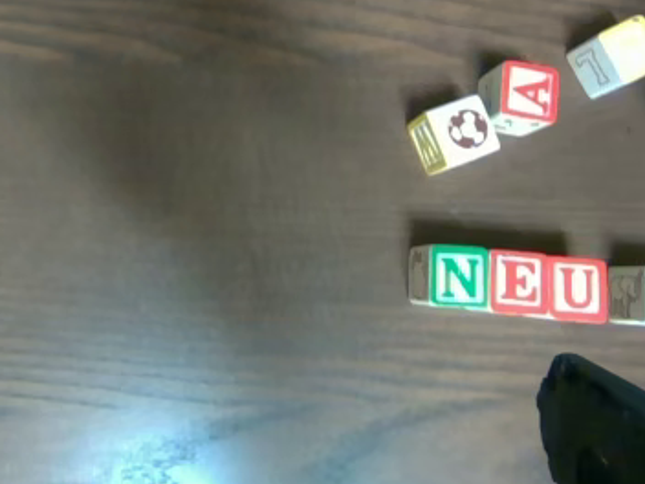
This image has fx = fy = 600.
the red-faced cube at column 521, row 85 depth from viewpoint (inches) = 12.0
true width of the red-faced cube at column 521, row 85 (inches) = 1.4
